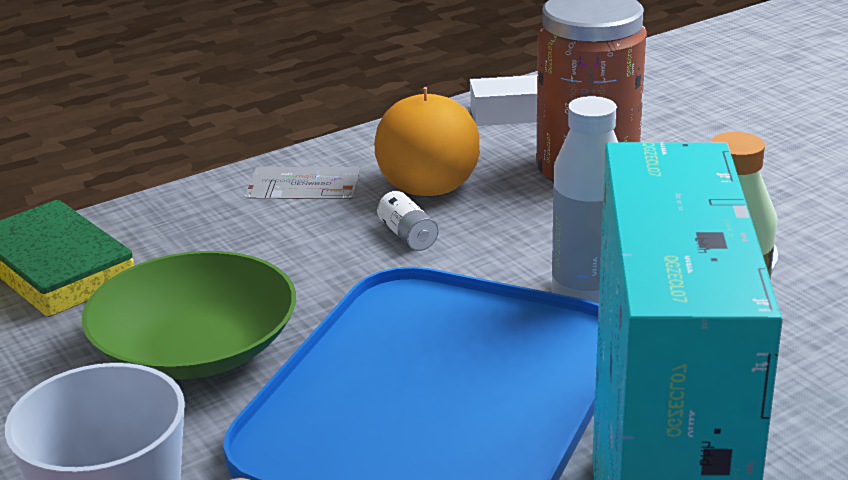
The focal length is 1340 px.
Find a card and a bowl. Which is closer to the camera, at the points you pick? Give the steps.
Card: at (303, 183), depth ≈ 107.2 cm
Bowl: at (190, 312), depth ≈ 90.5 cm
Depths: 90.5 < 107.2
Answer: bowl
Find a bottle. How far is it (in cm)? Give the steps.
Pixel: (581, 198)
Edges: (569, 295), (592, 97)
Size in the image = √((592 - 569)² + (295 - 97)²) = 199 px
Physical size ≈ 13.5 cm
Distance from the camera = focal length × physical size / size in the image = 1340 × 13.5 / 199 = 90.9 cm
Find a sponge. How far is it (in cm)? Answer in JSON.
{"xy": [57, 257], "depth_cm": 93.3}
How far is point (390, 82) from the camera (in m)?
3.31
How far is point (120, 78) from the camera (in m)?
3.39
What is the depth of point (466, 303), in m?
0.91
